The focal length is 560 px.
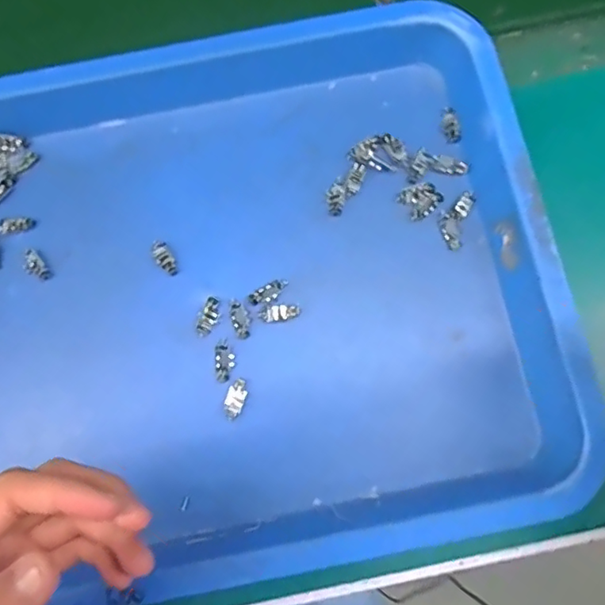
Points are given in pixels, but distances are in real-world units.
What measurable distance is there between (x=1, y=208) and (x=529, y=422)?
1.254 ft

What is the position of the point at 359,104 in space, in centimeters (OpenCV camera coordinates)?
(4.1, -14.3, 40.8)

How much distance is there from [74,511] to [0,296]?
208 mm

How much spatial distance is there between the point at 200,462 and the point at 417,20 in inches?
12.84

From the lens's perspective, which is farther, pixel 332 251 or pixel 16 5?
pixel 16 5

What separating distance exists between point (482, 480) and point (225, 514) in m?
0.16

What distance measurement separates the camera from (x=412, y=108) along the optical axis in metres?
0.41

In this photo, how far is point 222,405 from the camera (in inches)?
13.98

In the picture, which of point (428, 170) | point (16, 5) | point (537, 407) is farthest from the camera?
point (16, 5)

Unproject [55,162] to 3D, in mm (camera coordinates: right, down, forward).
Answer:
(-177, -100, 395)

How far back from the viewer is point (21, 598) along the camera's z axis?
0.19 metres

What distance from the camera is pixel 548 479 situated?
0.33m

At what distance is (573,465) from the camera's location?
327 millimetres

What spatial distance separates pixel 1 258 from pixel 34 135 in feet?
0.30

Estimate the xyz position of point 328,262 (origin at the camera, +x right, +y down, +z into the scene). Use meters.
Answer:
(0.017, -0.027, 0.380)

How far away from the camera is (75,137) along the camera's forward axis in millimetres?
398

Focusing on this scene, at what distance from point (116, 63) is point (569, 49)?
1.076 feet

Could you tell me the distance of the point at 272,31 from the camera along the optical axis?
389 millimetres

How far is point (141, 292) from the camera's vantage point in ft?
1.22

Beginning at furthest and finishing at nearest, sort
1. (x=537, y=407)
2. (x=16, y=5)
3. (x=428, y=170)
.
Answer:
(x=16, y=5)
(x=428, y=170)
(x=537, y=407)

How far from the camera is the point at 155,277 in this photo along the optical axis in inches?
14.68

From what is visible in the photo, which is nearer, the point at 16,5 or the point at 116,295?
the point at 116,295
